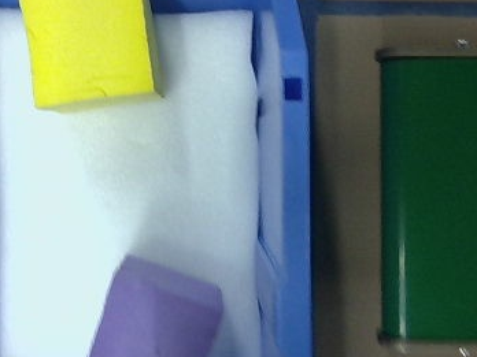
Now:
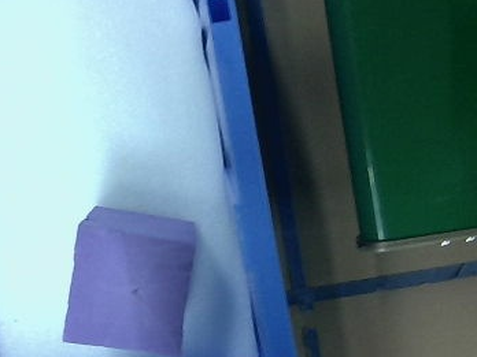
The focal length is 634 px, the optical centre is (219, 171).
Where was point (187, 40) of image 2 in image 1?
[242, 107]
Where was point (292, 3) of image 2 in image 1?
[346, 90]
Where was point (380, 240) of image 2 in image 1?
[401, 335]
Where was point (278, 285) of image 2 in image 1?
out of view
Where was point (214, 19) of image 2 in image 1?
[286, 97]
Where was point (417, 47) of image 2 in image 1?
[466, 153]
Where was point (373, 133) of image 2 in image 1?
[412, 228]
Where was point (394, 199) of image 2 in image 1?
[423, 295]
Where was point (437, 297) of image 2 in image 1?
out of view
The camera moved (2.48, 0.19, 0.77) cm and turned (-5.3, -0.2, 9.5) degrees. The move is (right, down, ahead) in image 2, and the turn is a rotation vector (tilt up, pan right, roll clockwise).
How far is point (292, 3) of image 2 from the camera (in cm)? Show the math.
Same point in image 1: (346, 90)
Lens distortion: small
Without the rotation = (346, 90) rotated by (5.3, 0.2, -9.5) degrees = (330, 9)
Disparity in x = 330 - 292 = 38 px
Pixels from centre = 330 - 219 = 111 px
Depth = (focal length × move right - pixels from centre × move ahead) / disparity = (634 × 2.48 - 111 × 0.77) / 38 = (1572.32 - 85.47) / 38 = 1486.85 / 38 = 39.1 cm
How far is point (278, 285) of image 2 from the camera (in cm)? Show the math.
Same point in image 1: out of view, so can't triangulate
Estimated depth ≈ 26.5 cm
